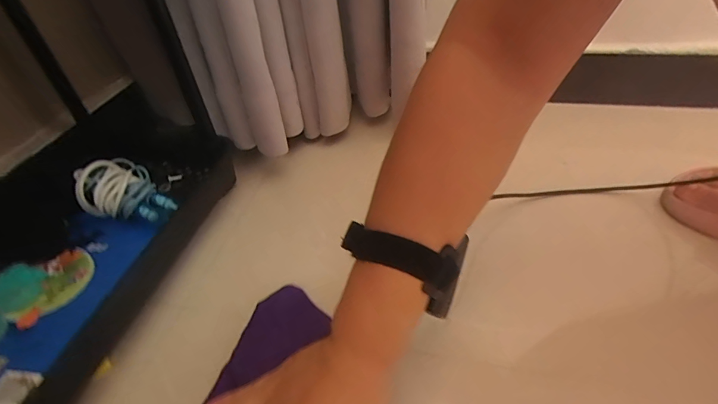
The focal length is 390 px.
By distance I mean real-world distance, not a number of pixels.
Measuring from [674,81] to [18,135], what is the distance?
111.1cm

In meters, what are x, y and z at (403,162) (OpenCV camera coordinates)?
(0.029, -0.026, 0.252)

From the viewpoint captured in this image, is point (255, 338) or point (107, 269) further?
point (107, 269)

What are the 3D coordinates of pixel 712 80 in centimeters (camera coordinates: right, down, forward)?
(65.1, -22.3, 71.6)

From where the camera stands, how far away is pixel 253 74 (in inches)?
19.28

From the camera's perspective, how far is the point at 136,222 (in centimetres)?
41.9

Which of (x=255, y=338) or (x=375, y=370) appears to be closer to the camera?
(x=375, y=370)

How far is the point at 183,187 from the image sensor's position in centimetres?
48.5

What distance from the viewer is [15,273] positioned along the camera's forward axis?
0.386 meters

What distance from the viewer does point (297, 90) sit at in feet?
1.653

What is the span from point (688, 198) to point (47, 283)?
0.669 m

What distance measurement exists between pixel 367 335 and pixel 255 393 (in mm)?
103

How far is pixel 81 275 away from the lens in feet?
1.288

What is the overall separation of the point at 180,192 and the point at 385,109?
0.308 meters

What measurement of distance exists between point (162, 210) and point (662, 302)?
2.056 ft

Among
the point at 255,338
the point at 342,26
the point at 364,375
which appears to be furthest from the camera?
the point at 342,26

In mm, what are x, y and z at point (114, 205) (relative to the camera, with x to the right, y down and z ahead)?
(-266, 4, 424)

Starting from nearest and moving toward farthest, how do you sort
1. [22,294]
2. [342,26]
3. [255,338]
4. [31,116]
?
[255,338] → [22,294] → [342,26] → [31,116]

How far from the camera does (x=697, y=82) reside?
2.366 ft

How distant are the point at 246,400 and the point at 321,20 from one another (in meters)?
0.405

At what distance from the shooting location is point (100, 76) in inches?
32.34

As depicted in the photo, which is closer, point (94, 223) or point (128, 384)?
point (128, 384)

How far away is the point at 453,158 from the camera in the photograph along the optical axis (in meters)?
0.237
